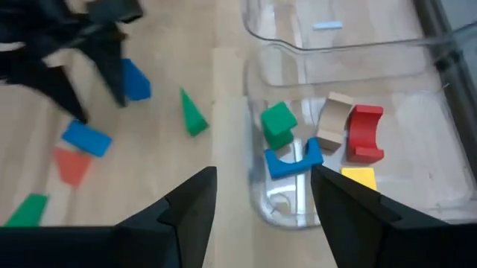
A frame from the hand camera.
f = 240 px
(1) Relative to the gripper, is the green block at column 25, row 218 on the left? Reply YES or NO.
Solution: YES.
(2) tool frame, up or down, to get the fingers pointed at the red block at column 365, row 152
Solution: Shift down.
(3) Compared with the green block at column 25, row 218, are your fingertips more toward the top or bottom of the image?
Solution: The fingertips are nearer the top of the image than the green block at column 25, row 218.
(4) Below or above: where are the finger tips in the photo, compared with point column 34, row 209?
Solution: In the photo, the finger tips are above point column 34, row 209.
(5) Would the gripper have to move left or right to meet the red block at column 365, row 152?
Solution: Right, that's it.
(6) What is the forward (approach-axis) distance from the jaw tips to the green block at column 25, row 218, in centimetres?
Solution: 15.1 centimetres forward.
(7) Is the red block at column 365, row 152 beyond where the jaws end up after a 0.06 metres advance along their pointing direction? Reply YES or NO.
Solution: YES.
